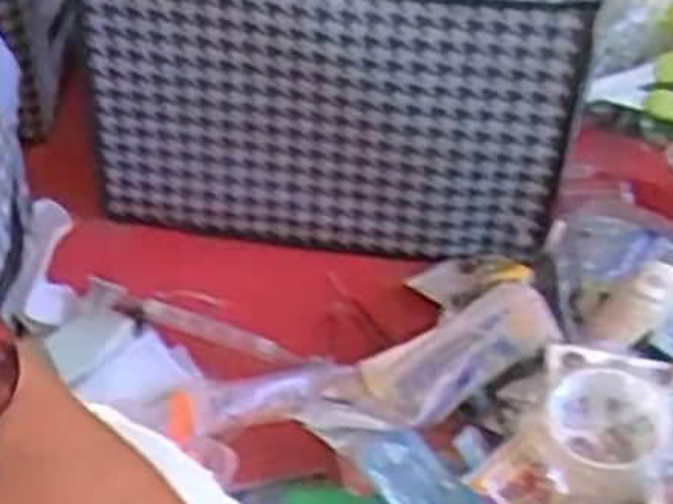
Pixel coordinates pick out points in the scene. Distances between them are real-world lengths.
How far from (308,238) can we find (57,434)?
75.7cm

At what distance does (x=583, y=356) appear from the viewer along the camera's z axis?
0.852 meters

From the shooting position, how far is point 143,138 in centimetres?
98.6

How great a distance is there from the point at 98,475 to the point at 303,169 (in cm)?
72.5

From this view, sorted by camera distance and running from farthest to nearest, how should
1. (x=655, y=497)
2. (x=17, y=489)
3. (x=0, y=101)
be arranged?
(x=0, y=101) > (x=655, y=497) > (x=17, y=489)

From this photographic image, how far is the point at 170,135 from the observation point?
980mm

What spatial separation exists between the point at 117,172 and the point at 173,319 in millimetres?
171

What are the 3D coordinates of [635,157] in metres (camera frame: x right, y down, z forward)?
(0.287, -0.091, 1.117)

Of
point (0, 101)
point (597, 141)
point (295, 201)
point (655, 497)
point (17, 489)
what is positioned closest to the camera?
point (17, 489)

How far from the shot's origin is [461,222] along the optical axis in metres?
1.009

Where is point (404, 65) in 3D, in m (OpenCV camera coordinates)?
(0.053, -0.145, 0.895)

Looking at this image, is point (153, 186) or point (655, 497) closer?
point (655, 497)

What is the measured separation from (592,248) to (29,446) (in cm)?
81.8

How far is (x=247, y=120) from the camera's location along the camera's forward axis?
0.962 meters

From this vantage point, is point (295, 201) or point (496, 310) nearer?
point (496, 310)

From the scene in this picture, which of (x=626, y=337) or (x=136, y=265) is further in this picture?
(x=136, y=265)

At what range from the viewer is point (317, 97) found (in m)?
0.930

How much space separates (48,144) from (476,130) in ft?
1.361

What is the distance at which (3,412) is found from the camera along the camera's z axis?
0.282 m

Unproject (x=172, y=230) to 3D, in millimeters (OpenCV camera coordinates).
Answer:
(-151, -20, 1052)

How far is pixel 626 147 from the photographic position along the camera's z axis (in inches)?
44.58

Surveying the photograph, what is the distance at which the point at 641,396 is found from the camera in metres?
0.803

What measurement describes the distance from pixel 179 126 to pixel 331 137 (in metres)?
0.129
